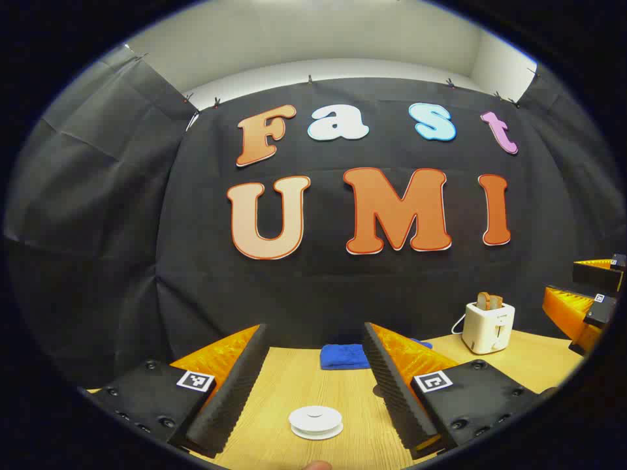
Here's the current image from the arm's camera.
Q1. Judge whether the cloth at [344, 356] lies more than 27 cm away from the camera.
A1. Yes

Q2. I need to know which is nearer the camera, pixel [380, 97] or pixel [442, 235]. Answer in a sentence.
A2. In this photo, of pixel [380, 97] and pixel [442, 235], the one closer to the camera is pixel [442, 235].

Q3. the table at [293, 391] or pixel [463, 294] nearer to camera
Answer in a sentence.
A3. When the table at [293, 391] and pixel [463, 294] are compared by distance to the camera, the closer is the table at [293, 391].

